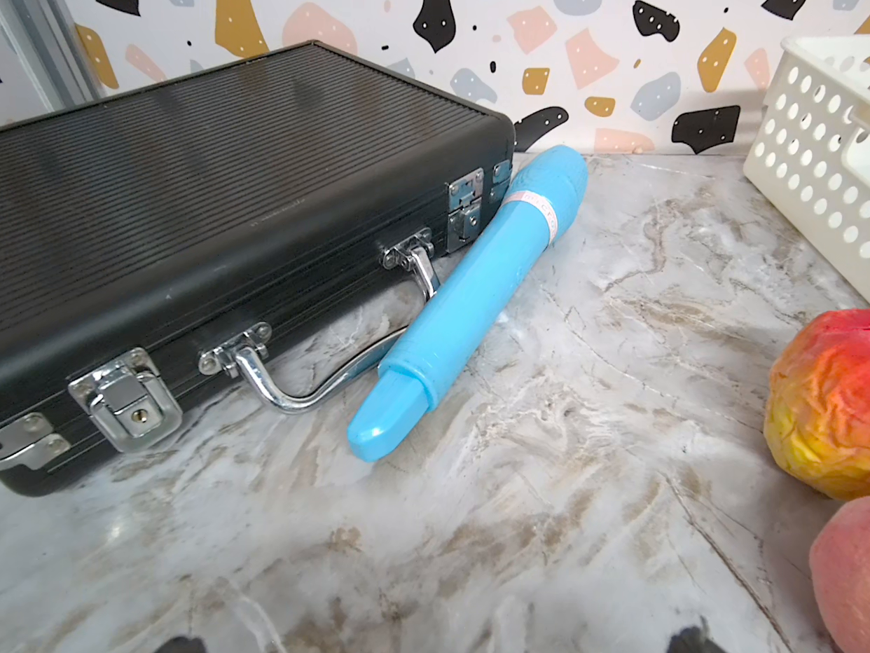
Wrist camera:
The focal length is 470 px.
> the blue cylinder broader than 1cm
yes
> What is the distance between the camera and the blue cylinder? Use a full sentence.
The blue cylinder is at a depth of 20.3cm.
